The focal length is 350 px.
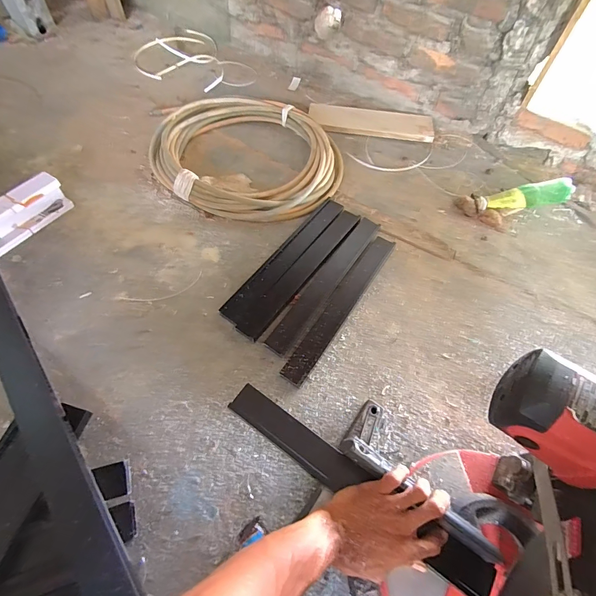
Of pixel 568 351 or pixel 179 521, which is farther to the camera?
pixel 568 351

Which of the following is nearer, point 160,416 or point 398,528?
point 398,528

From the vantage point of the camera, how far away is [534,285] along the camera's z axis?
75.2 centimetres

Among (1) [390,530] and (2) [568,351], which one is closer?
(1) [390,530]

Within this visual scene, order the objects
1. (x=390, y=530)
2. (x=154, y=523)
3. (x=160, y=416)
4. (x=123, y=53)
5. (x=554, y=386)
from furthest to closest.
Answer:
1. (x=123, y=53)
2. (x=160, y=416)
3. (x=154, y=523)
4. (x=390, y=530)
5. (x=554, y=386)

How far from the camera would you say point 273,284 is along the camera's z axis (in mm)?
690

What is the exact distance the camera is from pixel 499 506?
44.4 cm

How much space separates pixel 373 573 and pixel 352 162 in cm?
84.5

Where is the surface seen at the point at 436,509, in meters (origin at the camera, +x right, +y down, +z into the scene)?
(0.156, 0.239, 0.393)

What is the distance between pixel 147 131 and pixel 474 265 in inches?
34.44

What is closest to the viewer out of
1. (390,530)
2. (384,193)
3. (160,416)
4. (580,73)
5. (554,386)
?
(554,386)

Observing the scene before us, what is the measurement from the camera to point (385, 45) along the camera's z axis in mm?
943

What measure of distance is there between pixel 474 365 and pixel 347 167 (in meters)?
0.564

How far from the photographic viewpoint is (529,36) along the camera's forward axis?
0.799m

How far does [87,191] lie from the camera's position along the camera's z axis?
2.593 feet

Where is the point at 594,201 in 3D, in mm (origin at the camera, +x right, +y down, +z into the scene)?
(760, -247, 891)

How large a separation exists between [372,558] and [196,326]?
0.448 m

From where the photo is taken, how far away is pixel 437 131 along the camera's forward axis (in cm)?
99.5

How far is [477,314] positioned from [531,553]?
1.370 ft

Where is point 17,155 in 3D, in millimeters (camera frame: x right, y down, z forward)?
(-640, -326, 794)

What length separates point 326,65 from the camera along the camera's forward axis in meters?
1.061

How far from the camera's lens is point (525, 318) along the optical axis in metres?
0.705

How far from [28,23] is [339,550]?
1.521 meters
